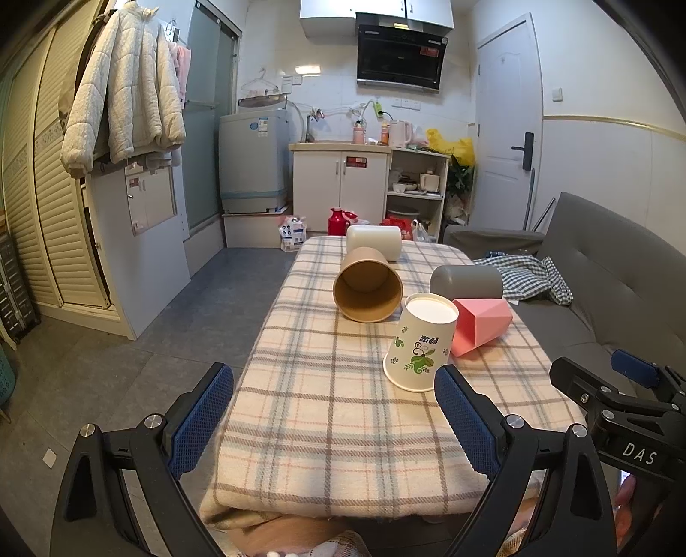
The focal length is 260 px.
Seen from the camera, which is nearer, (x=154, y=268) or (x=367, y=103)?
(x=154, y=268)

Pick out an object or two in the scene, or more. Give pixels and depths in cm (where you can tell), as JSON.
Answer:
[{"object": "cream cup", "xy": [374, 242]}, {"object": "brown paper cup", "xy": [368, 285], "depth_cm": 40.7}, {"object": "washing machine", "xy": [253, 159], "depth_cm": 167.5}, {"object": "plaid tablecloth", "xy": [326, 411], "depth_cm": 22.3}, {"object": "grey cup", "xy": [466, 282], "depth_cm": 33.5}, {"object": "pink faceted cup", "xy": [480, 326], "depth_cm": 26.0}]

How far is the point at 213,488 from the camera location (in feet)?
0.492

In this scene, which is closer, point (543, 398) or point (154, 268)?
point (543, 398)

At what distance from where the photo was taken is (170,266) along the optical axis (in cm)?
127.6

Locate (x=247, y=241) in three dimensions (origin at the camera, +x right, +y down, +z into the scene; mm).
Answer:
(-680, -420, 2007)

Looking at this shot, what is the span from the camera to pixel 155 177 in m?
1.036

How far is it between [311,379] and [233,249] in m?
1.940

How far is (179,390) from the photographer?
786 mm

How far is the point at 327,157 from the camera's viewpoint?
1.755m

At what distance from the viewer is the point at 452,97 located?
169.8 centimetres

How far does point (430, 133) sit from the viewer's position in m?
1.854

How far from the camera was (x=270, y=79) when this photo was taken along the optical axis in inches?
68.33

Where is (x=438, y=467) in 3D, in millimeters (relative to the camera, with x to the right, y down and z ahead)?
(86, 141, 168)

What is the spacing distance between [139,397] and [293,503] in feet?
2.996

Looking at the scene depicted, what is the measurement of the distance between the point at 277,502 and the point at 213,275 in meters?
1.636

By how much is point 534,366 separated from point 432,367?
174mm

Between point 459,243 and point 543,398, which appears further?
point 459,243
